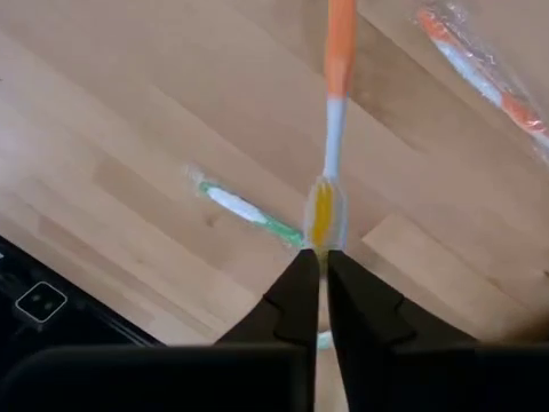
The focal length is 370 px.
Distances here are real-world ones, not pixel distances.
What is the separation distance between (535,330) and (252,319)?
369 mm

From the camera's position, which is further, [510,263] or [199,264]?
[199,264]

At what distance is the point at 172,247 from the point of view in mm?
410

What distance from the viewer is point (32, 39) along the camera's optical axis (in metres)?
0.326

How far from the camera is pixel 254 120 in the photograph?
303 millimetres

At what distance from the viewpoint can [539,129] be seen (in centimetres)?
24.4

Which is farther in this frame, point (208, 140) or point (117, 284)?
point (117, 284)

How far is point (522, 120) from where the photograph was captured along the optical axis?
244mm

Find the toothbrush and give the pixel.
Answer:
[333, 126]

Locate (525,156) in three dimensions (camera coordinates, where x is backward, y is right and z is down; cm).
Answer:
(-25.5, 17.8, -3.5)

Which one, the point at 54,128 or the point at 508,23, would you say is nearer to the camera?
the point at 508,23

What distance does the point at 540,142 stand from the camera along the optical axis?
0.247 meters

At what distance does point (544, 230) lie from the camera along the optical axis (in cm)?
27.8

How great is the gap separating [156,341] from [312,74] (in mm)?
420

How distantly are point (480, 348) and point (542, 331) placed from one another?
0.379 meters

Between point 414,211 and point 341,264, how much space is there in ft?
0.762

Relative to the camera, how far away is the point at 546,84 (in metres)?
0.229

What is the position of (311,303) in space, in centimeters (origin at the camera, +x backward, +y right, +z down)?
(-7.2, 0.7, 1.9)
